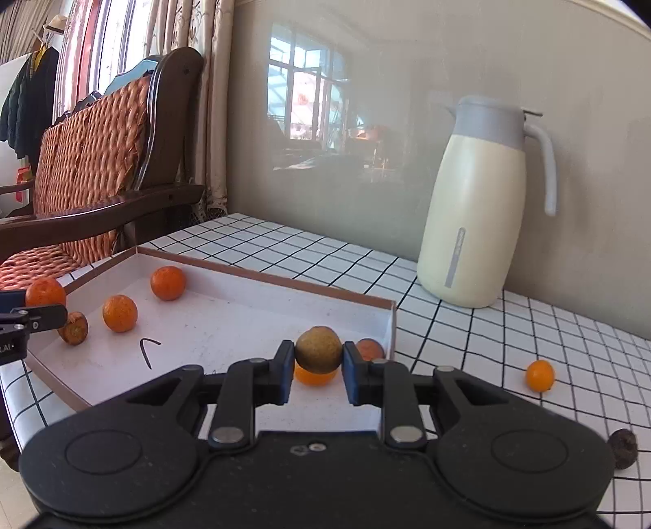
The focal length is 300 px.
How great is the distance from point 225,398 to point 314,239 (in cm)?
49.8

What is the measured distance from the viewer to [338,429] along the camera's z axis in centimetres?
20.4

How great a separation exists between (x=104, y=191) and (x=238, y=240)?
16.49 inches

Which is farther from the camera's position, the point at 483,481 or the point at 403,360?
the point at 403,360

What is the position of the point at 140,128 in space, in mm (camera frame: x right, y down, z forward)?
(-391, -326, 525)

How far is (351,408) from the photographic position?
22.2 centimetres

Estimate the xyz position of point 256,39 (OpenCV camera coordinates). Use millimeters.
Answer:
(-142, -545, 529)

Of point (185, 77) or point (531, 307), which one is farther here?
point (185, 77)

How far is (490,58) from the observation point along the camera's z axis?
1.103ft

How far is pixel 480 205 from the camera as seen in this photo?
320 mm

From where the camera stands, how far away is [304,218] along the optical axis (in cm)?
63.1

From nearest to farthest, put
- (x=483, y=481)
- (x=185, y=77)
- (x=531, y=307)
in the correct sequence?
(x=483, y=481) < (x=531, y=307) < (x=185, y=77)

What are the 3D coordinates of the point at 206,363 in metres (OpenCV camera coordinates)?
(-0.099, 0.078, 0.250)

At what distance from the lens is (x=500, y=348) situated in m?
0.298

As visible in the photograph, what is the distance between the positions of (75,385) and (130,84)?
732mm

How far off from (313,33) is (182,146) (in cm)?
38.8

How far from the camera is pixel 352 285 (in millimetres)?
411

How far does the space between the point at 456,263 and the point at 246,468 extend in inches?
14.27

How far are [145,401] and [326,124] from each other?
1.879ft

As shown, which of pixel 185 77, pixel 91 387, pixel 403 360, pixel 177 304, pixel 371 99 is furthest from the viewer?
pixel 185 77

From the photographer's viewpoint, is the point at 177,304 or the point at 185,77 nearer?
the point at 177,304

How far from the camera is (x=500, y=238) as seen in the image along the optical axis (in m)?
0.328

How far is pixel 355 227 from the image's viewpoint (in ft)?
1.896
